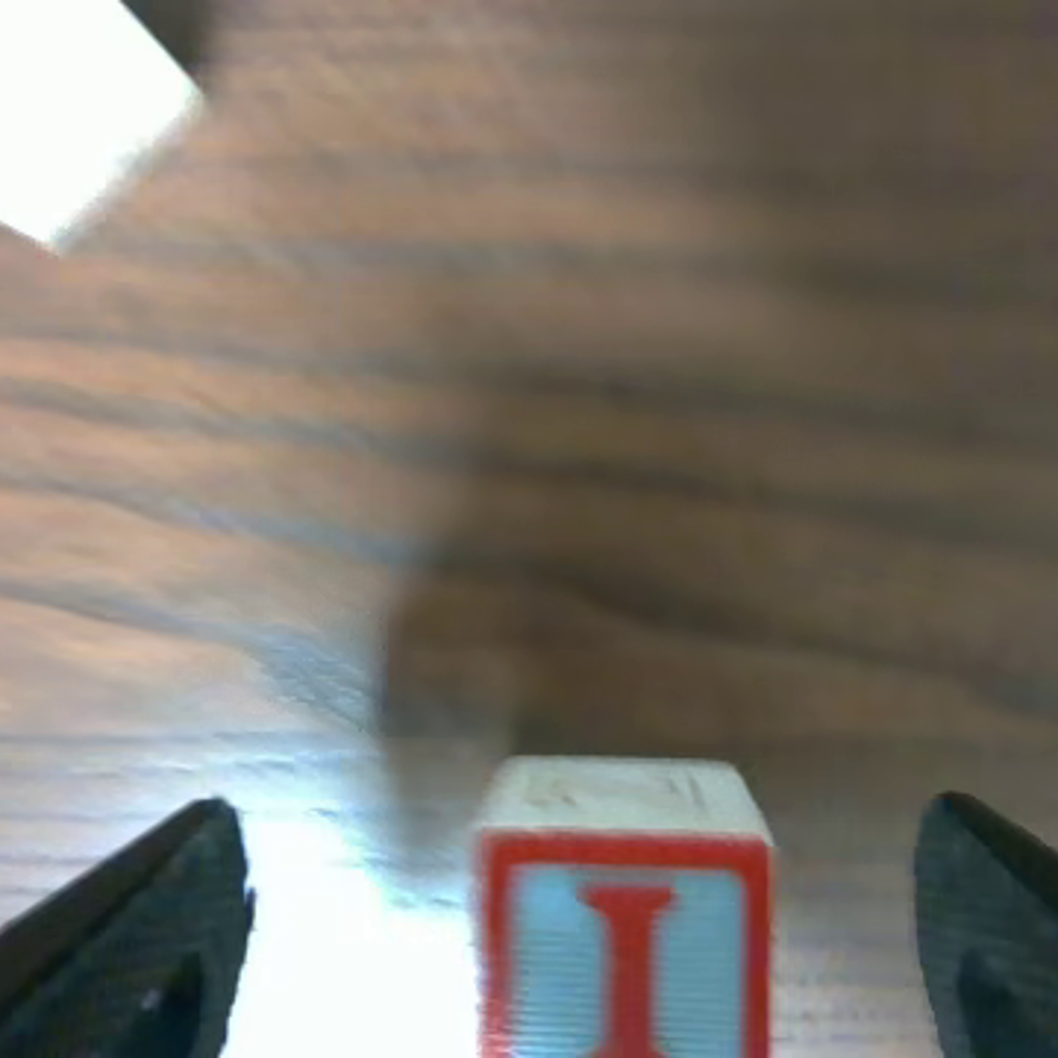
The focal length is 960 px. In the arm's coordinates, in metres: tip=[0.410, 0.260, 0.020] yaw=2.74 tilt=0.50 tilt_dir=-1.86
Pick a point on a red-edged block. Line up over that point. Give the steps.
Red-edged block: at (624, 841)
Spot straight below the gripper: (565, 874)
Gap right in the image ≈ 0.006 m
Gap up in the image ≈ 0.004 m
Image right, in the arm's axes = (cos(yaw), sin(yaw)) = (cos(2.74), sin(2.74)) = (-0.920, 0.391)
Image up, in the arm's axes = (-sin(yaw), cos(yaw)) = (-0.391, -0.920)
Move = gap right × image right + gap up × image up = 0.006 × (-0.920, 0.391) + 0.004 × (-0.391, -0.920) = (-0.007, -0.001) m
New position = tip + move = (0.410, 0.260) + (-0.007, -0.001) = (0.403, 0.259) m
Length of the move = √((-0.007)² + (-0.001)²) = 0.007 m
Lined up already (within 0.02 m)? 0.007 < 0.02, so yes
